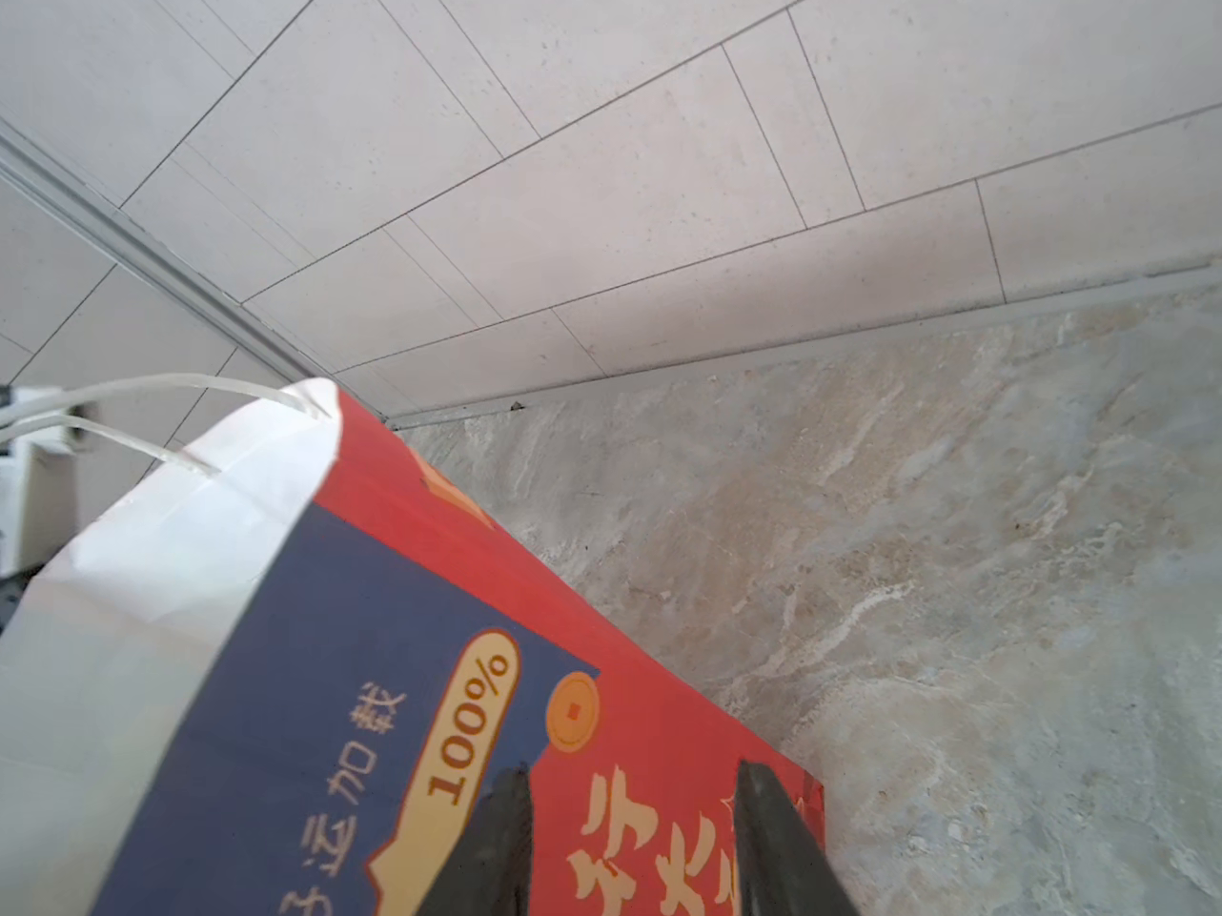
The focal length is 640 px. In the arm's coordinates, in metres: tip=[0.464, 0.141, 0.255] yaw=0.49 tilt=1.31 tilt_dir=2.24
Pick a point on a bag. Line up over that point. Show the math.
Bag: pixel (285, 661)
Where the gripper would land: below the picture
Offset right in the picture ≈ -0.070 m
Offset up in the picture ≈ 0.033 m
Picture right, in the arm's axes = (cos(yaw), sin(yaw)) = (cos(0.49), sin(0.49)) = (0.882, 0.471)
Picture up, in the arm's axes = (-sin(yaw), cos(yaw)) = (-0.471, 0.882)
Move = offset right * picture right + offset up * picture up = -0.070 * (0.882, 0.471) + 0.033 * (-0.471, 0.882) = (-0.077, -0.004) m
Target = tip + move = (0.464, 0.141) + (-0.077, -0.004) = (0.387, 0.137) m
Length of the move = sqrt((-0.077)^2 + (-0.004)^2) = 0.077 m
Lined up before the move (within 0.02 m)? 0.077 >= 0.02, so no
